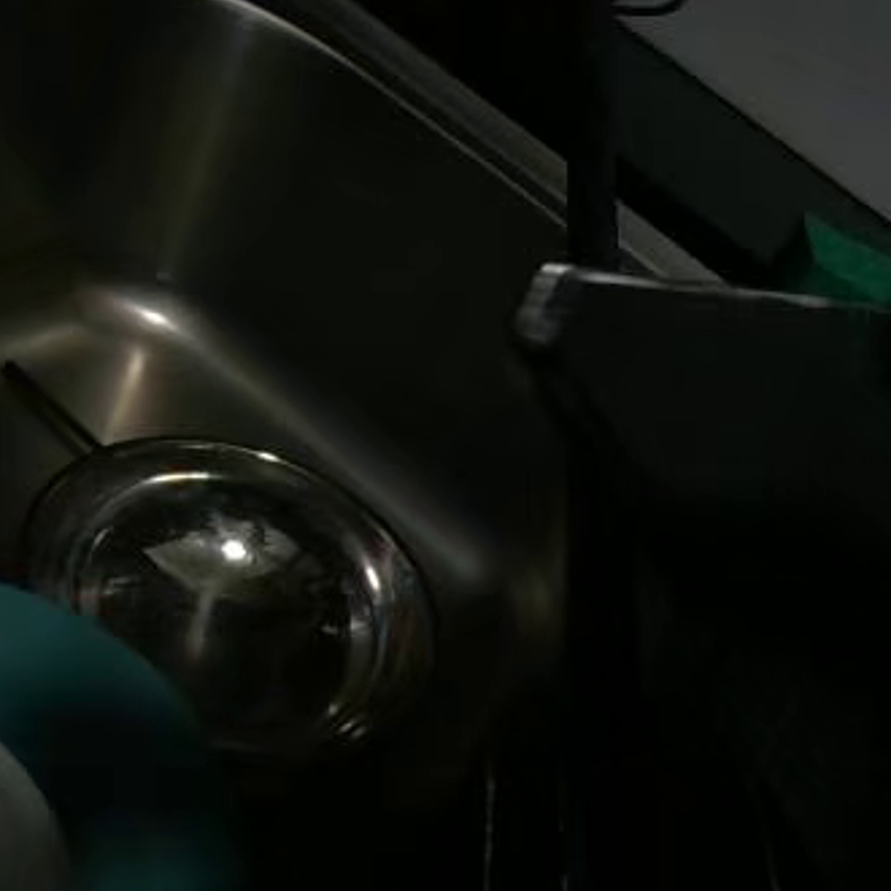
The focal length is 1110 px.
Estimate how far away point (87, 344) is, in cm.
54.8
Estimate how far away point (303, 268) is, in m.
0.55
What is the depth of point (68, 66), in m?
0.47
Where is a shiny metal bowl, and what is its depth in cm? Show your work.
Location: (217, 554)
Edge pixels: (90, 455), (394, 714)
Span in the image = √((394 - 90)² + (714 - 455)²) = 399 px
Real span ≈ 16.3 cm
Depth = focal length × real span / span in the image = 1110 × 16.3 / 399 = 45.3 cm
